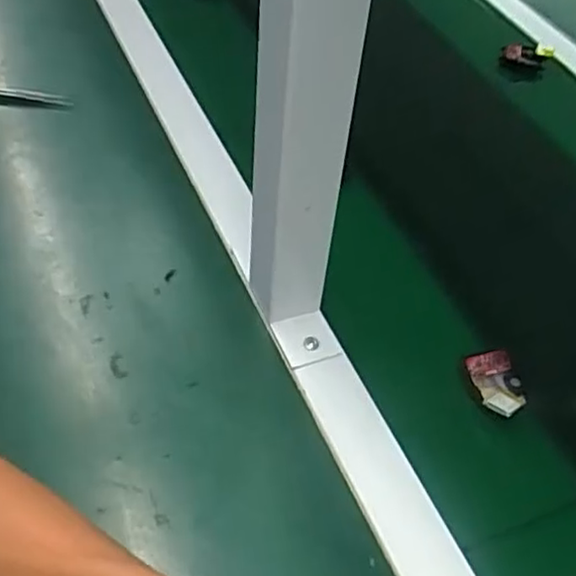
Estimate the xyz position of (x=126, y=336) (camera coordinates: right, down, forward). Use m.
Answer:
(-0.108, 0.033, 0.453)

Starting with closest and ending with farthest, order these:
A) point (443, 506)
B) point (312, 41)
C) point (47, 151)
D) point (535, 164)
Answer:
point (312, 41), point (443, 506), point (47, 151), point (535, 164)

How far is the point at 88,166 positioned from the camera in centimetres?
55.6

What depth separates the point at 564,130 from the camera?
0.757 m

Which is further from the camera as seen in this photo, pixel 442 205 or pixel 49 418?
pixel 442 205

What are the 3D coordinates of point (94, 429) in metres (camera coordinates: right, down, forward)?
(-0.116, 0.085, 0.402)

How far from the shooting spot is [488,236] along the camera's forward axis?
72.8 centimetres

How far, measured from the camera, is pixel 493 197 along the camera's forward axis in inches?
28.58

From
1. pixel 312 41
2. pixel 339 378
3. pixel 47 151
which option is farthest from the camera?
pixel 47 151

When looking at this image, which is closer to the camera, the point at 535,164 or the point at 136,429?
the point at 136,429

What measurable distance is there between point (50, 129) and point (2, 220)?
11.4 centimetres

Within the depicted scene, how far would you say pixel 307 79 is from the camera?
350 millimetres

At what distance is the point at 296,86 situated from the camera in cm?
35.6

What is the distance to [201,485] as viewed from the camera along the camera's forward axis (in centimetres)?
38.6

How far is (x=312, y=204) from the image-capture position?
16.17 inches

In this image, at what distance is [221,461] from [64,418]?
3.86 inches

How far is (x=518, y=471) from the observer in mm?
407

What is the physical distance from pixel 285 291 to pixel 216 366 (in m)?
0.071

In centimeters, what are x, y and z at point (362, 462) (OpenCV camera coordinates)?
(4.5, 10.6, 40.4)

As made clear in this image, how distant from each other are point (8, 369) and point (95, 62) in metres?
0.364

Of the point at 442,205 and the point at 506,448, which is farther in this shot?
the point at 442,205

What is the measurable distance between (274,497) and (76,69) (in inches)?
18.88

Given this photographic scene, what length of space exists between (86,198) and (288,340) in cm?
20.2
